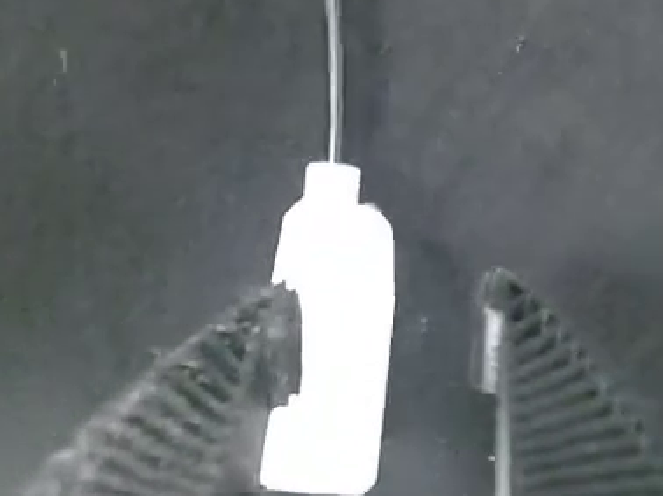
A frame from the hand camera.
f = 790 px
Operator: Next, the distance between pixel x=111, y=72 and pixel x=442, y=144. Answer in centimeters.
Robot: 7 cm
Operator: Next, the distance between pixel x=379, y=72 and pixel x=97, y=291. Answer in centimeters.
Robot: 7 cm
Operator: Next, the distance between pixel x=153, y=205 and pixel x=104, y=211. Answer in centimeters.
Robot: 1 cm
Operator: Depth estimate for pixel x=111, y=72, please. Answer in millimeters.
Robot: 155 mm
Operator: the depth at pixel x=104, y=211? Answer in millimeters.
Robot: 160 mm
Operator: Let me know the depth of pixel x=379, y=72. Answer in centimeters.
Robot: 15 cm
